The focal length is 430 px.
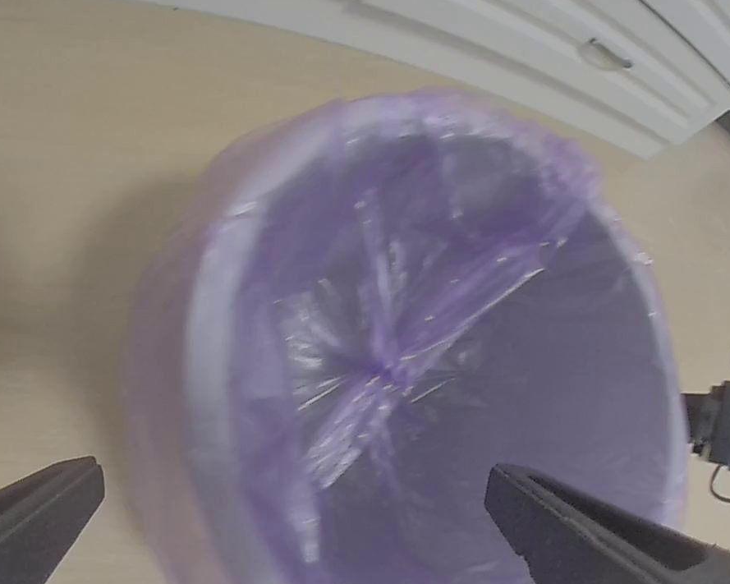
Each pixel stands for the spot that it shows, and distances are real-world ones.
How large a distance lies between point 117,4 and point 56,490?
567mm

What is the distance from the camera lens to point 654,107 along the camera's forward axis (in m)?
0.710

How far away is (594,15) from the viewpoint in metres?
0.506

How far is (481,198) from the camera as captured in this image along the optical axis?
20.2 centimetres

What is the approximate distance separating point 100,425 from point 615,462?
1.097ft

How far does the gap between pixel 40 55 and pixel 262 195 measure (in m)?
0.434

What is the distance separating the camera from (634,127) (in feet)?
2.557

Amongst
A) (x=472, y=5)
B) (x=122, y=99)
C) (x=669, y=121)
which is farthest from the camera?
(x=669, y=121)

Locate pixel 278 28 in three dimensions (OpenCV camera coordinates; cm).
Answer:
(-10.6, -35.4, 49.9)

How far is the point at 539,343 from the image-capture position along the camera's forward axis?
0.246 metres

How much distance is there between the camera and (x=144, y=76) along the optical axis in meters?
0.384

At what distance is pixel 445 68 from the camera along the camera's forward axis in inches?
23.86

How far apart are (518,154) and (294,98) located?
0.358 metres

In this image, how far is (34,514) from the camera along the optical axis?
0.186ft

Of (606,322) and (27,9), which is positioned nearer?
(606,322)

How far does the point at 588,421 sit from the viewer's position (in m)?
0.223

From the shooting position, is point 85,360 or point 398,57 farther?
point 398,57

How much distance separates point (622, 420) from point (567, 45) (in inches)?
23.05

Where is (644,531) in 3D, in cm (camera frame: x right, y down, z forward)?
(4.9, 4.1, 6.3)

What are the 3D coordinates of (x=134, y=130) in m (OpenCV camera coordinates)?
(-0.225, -0.160, 0.360)

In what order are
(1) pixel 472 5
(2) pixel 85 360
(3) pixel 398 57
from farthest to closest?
(3) pixel 398 57 > (1) pixel 472 5 > (2) pixel 85 360

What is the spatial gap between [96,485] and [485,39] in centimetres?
66.1

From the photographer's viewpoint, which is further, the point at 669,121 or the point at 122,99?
the point at 669,121
